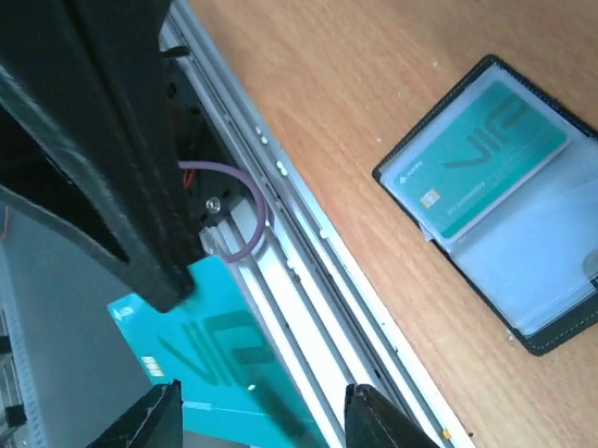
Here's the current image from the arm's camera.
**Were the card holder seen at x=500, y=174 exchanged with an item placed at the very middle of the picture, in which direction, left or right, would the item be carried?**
Right

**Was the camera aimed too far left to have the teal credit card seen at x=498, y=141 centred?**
Yes

